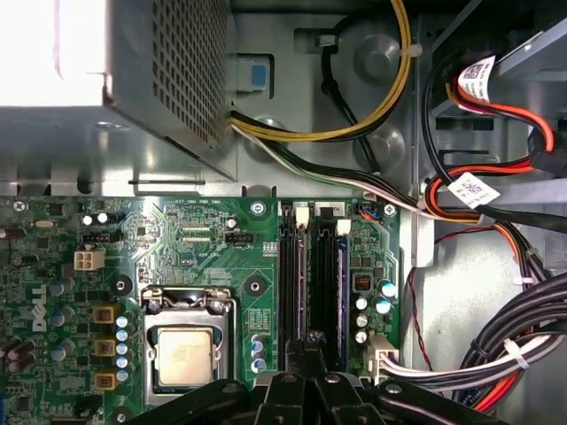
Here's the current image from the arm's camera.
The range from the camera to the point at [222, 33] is 157 mm.
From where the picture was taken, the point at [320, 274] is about 189 mm away.
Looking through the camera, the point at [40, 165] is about 135 mm away.
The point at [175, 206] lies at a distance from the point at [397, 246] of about 125 mm.
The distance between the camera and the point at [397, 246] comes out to 196 mm.
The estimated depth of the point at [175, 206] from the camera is 195 mm.
